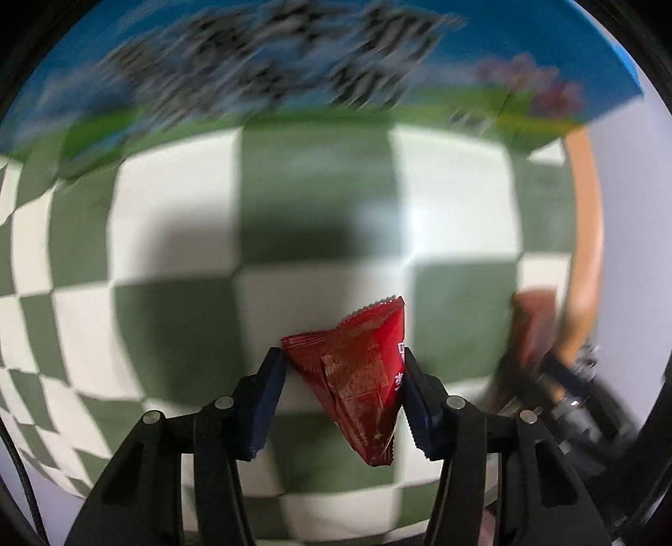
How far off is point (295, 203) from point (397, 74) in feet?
0.23

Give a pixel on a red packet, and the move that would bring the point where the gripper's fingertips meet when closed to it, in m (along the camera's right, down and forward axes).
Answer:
(357, 378), offset (0.007, -0.001, -0.043)

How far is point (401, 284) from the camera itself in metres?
0.12

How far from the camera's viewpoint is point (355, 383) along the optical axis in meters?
0.09

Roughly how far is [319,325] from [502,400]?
0.404 ft

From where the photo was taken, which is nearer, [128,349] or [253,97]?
[253,97]

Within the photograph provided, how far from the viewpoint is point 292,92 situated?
0.253 feet

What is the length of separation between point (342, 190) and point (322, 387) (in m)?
0.08

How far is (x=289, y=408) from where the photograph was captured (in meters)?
0.12

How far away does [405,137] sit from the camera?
0.362 ft

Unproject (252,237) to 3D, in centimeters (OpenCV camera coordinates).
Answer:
(-3.8, -2.1, 10.8)

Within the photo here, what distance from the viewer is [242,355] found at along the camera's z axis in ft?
0.37

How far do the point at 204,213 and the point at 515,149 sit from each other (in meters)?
0.18

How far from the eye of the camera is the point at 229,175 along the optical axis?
0.10 metres

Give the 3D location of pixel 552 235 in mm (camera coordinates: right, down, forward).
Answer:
(143, -33, 126)

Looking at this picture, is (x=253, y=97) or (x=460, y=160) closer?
(x=253, y=97)

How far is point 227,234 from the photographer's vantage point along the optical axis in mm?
107

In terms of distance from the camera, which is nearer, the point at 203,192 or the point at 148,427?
the point at 148,427
